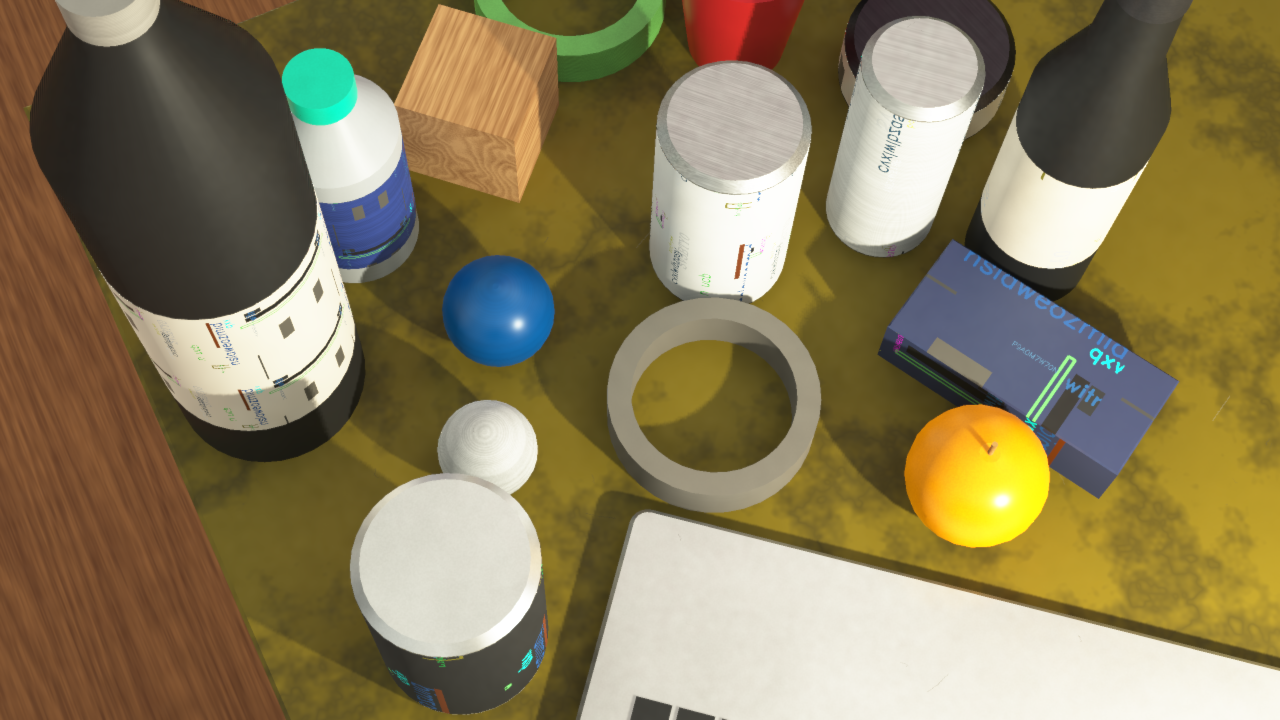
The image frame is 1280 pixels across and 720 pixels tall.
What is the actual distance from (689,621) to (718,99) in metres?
0.227

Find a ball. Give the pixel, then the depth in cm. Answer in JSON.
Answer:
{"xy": [489, 444], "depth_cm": 76.3}

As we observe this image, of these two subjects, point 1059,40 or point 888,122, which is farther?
point 1059,40

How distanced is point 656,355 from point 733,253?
2.83 inches

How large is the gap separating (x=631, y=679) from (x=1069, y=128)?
0.973ft

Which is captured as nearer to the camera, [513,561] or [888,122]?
[513,561]

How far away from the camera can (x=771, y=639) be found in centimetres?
76.4

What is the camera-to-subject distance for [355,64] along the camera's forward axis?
89.1 centimetres

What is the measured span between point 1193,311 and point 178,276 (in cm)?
48.5

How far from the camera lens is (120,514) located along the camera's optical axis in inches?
61.33

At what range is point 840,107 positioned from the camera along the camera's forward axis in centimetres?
88.7

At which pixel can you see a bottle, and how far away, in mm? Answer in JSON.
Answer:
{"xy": [202, 219], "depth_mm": 597}

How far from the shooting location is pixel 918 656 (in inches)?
30.00

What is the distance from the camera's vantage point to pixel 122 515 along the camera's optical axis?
1558 mm

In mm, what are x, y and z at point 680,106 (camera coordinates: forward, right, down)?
(743, 17, -108)

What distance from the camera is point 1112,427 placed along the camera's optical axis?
2.573 feet

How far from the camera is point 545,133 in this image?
87.3 cm

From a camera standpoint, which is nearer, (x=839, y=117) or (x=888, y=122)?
(x=888, y=122)

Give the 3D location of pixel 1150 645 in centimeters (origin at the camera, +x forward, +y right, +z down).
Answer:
(76.6, 22.4, 12.5)
